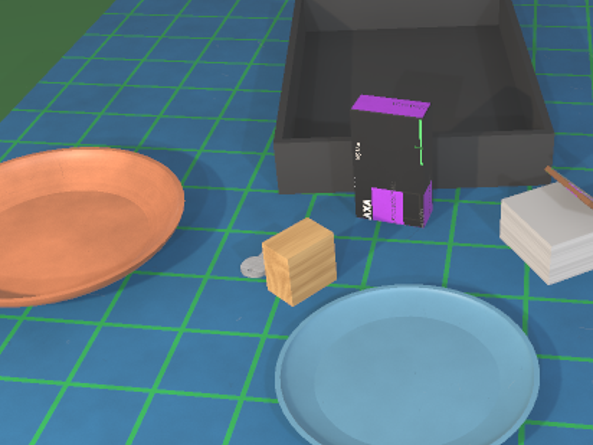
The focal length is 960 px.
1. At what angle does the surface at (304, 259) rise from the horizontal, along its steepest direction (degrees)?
89
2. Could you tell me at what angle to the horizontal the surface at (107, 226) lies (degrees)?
0
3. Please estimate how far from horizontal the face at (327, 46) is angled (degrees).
0
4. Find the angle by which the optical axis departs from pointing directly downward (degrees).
55
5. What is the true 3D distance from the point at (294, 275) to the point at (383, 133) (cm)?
12.4
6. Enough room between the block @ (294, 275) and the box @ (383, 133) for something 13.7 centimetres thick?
No.
